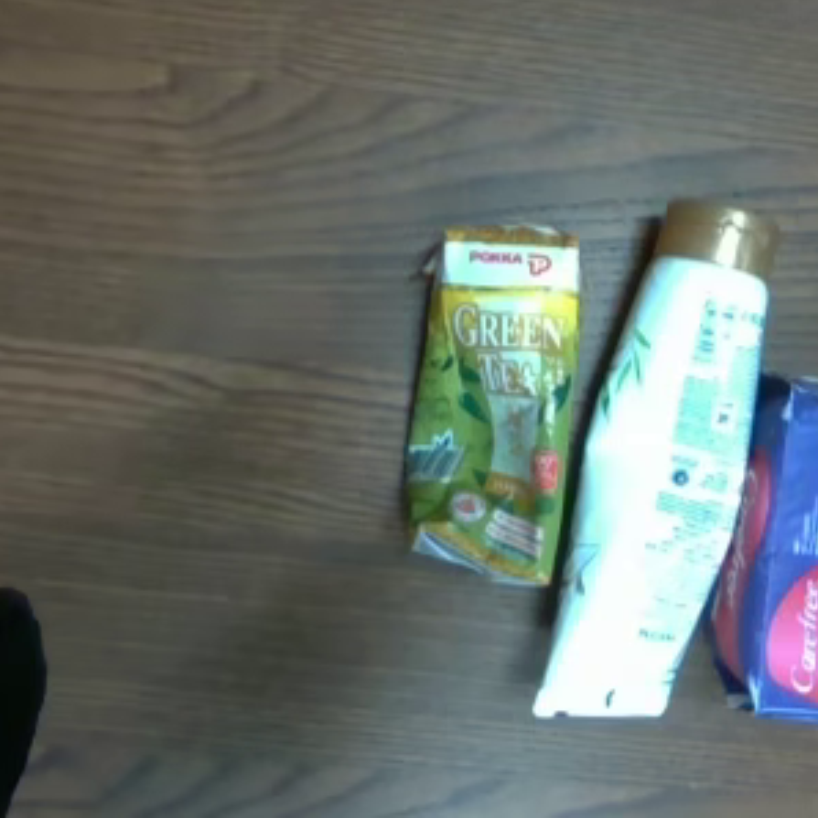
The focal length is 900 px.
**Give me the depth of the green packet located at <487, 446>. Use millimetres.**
346 millimetres

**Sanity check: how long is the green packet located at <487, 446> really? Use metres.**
0.128 metres

